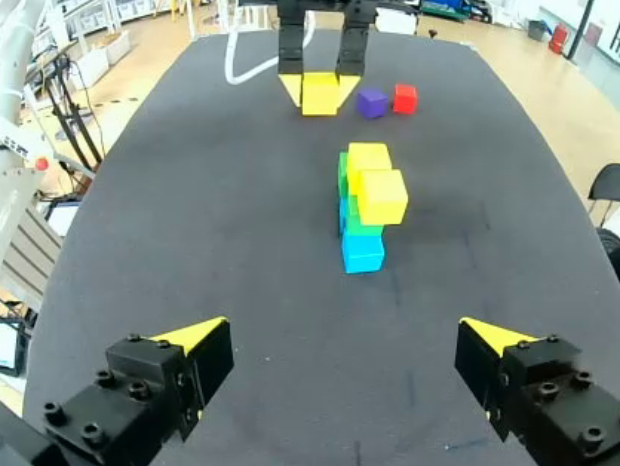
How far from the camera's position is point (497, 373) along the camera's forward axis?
6.7cm

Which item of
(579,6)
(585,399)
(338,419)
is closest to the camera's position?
(585,399)

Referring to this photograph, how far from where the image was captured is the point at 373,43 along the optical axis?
21.99 inches

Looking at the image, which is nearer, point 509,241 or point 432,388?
point 432,388

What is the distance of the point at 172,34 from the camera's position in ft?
8.52

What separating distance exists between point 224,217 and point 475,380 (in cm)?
27.8

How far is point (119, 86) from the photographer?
6.668 ft

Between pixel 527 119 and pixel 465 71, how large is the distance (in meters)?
0.17

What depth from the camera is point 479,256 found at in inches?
10.88

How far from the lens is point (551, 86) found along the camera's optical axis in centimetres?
199.4

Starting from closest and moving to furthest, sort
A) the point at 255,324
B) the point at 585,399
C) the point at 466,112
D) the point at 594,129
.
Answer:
1. the point at 585,399
2. the point at 255,324
3. the point at 466,112
4. the point at 594,129

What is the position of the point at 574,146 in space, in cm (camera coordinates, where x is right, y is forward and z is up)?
(179.5, 152.1, 58.1)

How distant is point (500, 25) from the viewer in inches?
115.52

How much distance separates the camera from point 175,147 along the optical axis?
0.38 metres

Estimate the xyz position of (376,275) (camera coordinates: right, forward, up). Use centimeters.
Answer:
(5.8, 27.2, -3.8)

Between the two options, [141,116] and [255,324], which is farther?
[141,116]

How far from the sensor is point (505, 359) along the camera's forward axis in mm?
65

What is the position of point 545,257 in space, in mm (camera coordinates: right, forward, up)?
(249, 268, -31)

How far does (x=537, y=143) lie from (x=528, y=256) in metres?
0.23

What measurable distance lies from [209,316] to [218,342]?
0.552 ft

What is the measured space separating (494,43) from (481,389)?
12.084 feet

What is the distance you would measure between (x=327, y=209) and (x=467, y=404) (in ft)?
0.74

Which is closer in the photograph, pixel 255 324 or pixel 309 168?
pixel 255 324
